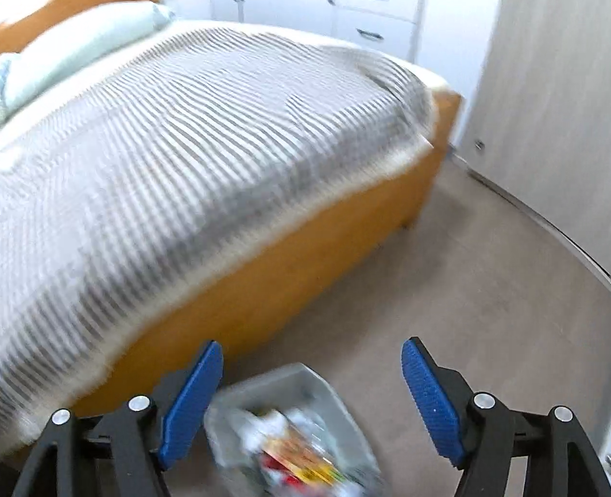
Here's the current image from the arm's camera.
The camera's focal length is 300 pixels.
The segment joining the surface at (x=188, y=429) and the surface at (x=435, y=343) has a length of 0.677 m.
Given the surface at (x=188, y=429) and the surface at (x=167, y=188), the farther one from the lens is the surface at (x=167, y=188).
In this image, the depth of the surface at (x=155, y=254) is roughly 0.260 m.
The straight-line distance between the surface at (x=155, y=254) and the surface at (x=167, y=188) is 0.075 m.
